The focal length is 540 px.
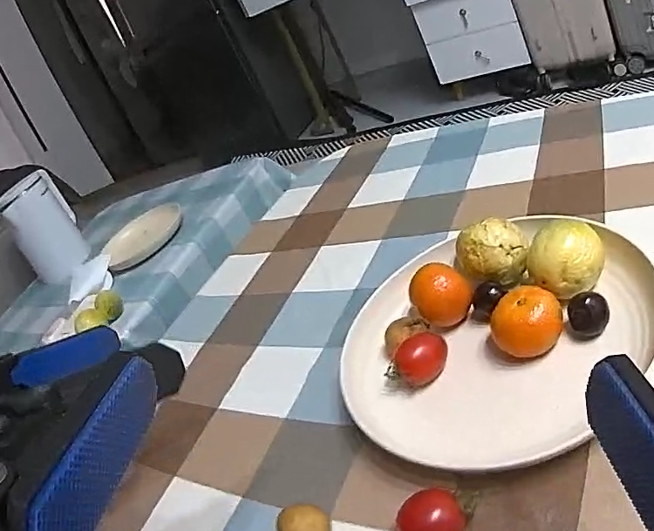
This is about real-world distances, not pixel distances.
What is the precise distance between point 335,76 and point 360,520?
236.8 cm

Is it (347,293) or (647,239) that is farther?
(347,293)

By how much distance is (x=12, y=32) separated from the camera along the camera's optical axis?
2.599 m

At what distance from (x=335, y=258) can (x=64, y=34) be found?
8.936 ft

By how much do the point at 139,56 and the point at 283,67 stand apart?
71.2cm

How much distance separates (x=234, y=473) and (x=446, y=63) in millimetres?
1742

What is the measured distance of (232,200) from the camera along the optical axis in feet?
3.314

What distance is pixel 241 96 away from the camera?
216.1 cm

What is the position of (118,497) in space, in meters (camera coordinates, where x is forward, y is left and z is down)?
(0.353, 0.158, 0.175)

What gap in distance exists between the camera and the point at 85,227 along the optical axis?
54.46 inches

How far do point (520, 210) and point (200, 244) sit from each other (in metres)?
0.630

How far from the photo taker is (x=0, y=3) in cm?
248.6

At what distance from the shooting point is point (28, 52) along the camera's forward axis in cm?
266.0

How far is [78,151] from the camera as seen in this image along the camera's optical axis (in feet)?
9.985

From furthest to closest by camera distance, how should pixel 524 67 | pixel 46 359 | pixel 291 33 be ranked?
pixel 291 33
pixel 524 67
pixel 46 359

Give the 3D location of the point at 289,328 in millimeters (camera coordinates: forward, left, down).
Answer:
(435, 30, 51)

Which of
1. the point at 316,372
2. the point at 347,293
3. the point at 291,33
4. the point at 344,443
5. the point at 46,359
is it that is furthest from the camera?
the point at 291,33

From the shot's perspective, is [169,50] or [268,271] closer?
[268,271]

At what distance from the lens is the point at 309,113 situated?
7.687ft

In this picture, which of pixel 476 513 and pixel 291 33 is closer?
pixel 476 513

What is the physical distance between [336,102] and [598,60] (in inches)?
46.86

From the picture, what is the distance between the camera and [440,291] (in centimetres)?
32.7

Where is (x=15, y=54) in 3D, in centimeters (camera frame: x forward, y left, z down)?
(270.8, 195.6, -123.3)
